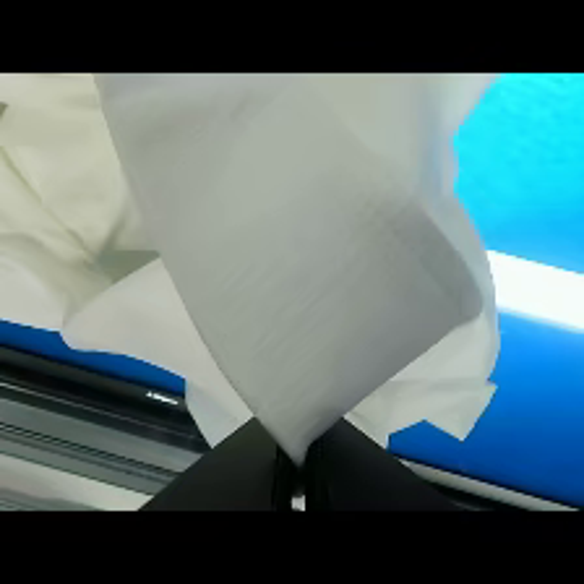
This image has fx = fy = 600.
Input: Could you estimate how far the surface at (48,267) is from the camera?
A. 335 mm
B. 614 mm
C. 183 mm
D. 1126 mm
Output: A
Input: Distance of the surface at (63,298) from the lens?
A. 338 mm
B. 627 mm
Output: A
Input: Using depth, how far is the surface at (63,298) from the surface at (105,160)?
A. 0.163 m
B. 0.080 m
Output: B
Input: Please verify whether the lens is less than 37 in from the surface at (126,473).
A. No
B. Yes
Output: B
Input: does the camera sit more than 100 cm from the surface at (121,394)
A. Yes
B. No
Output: B
